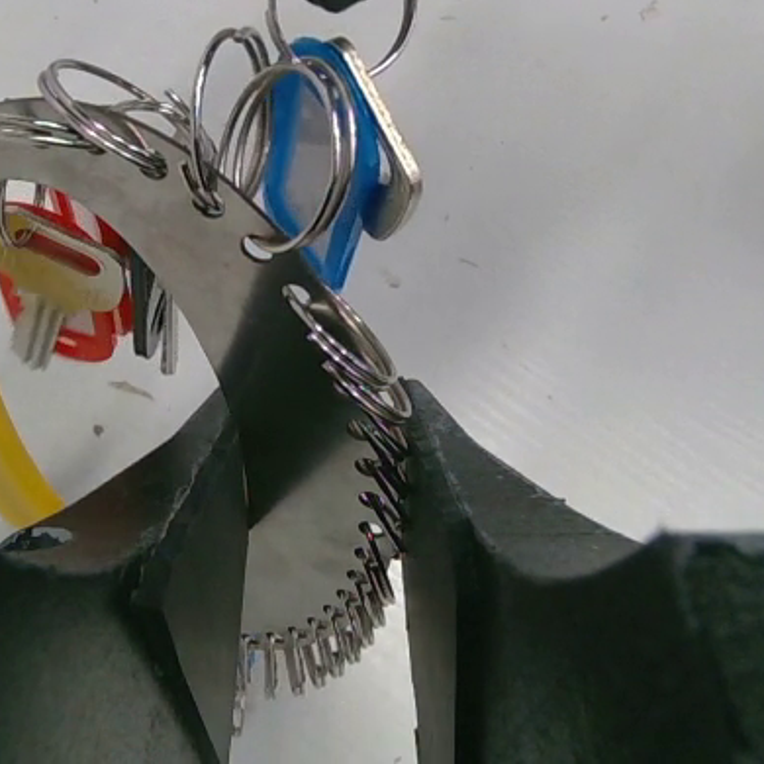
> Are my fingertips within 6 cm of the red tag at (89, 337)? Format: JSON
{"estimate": true}
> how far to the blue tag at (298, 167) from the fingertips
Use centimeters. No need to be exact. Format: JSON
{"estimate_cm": 6}
